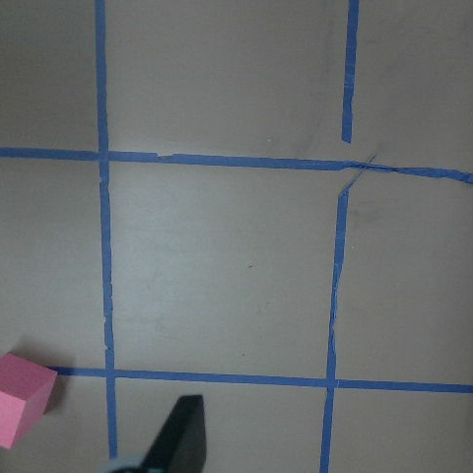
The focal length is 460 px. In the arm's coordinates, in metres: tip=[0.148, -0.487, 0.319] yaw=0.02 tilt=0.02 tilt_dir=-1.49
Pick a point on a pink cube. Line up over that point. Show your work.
Pink cube: pixel (21, 384)
Spot straight below the gripper: (320, 255)
Gap right in the image ≈ -0.311 m
Gap up in the image ≈ -0.122 m
Image right, in the arm's axes = (cos(yaw), sin(yaw)) = (cos(0.02), sin(0.02)) = (1.000, 0.020)
Image up, in the arm's axes = (-sin(yaw), cos(yaw)) = (-0.020, 1.000)
Move = gap right · image right + gap up · image up = -0.311 · (1.000, 0.020) + (-0.122) · (-0.020, 1.000) = (-0.309, -0.128) m
Goal = tip + move = (0.148, -0.487) + (-0.309, -0.128) = (-0.161, -0.615) m
Length of the move = √((-0.309)² + (-0.128)²) = 0.334 m
Lined up to begin with (within 0.02 m)? 0.334 ≥ 0.02, so no
